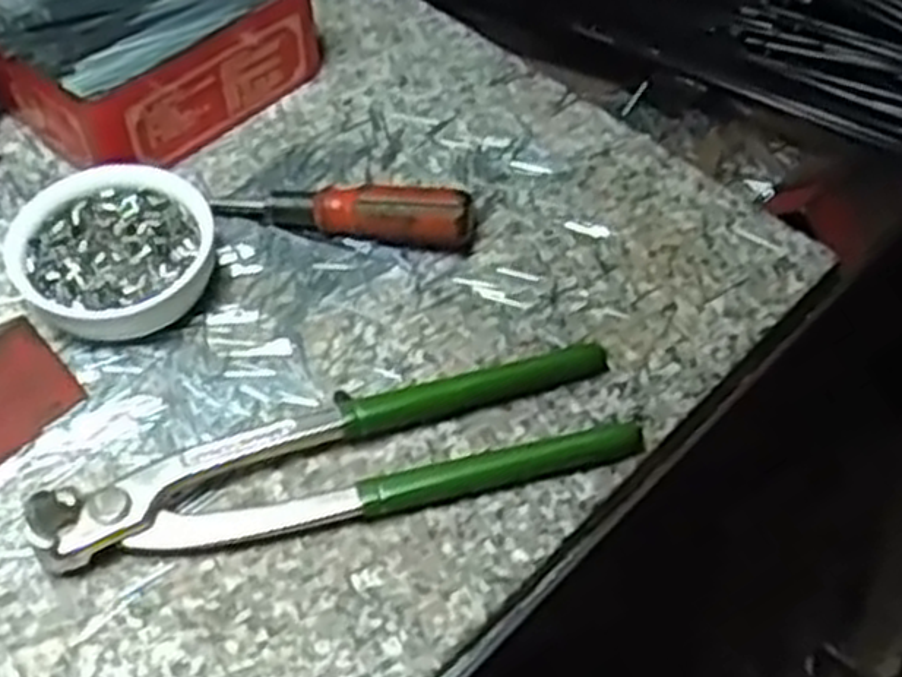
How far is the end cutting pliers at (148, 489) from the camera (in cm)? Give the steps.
Opposite edges: (40, 563), (637, 423)
Real size across the line of sight ≈ 21.0 cm
Size in the image = √((637 − 40)² + (563 − 423)²) = 613 px
Focal length ≈ 1150 px
Depth = focal length × real size ÷ size in the image = 1150 × 21.0 ÷ 613 = 39.4 cm
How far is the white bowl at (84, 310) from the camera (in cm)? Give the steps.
Opposite edges: (1, 252), (216, 253)
Real size across the line of sight ≈ 8.0 cm
Size in the image = √((216 − 1)² + (253 − 252)²) = 215 px
Depth = focal length × real size ÷ size in the image = 1150 × 8.0 ÷ 215 = 42.8 cm
